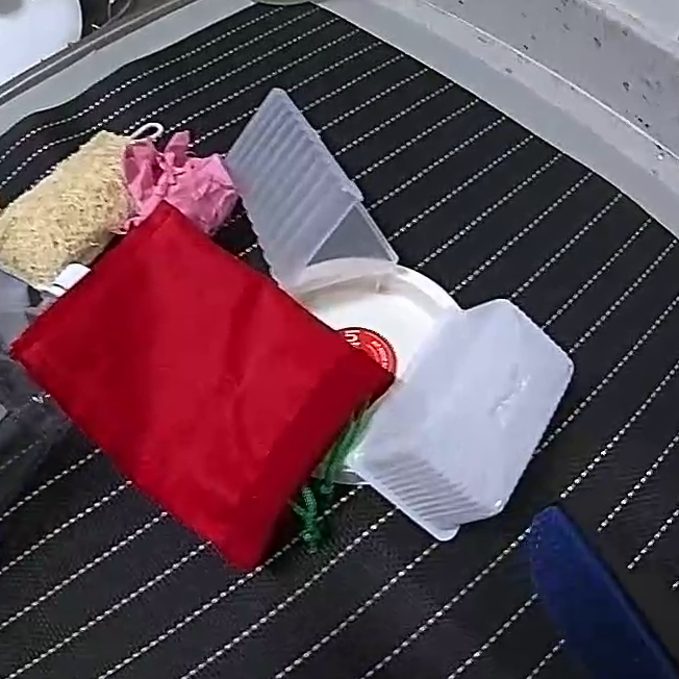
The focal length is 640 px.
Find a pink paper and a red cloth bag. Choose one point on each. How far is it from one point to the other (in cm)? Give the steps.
Pink paper: at (175, 175), depth: about 28.7 cm
Red cloth bag: at (181, 358), depth: about 24.5 cm
Gap across the image: about 8.2 cm
Depth gap = 28.7 - 24.5 = 4.2 cm
Distance = sqrt(gap across the image^2 + depth gap^2) = sqrt(8.2^2 + 4.2^2) = 9.2 cm
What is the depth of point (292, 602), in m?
0.218
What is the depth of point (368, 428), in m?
0.222
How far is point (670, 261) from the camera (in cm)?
26.8
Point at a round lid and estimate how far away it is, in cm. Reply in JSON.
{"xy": [1, 39], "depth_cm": 46.2}
